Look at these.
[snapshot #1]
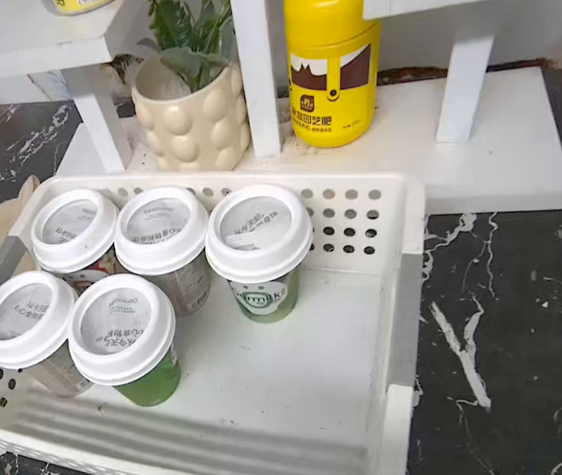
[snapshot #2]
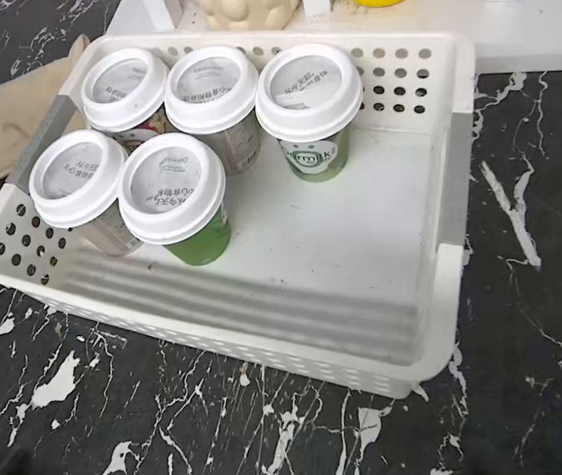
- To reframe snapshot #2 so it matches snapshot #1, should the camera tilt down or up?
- Up.
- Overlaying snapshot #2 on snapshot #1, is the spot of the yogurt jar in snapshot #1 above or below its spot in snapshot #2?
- Below.
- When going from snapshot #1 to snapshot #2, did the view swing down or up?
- Down.
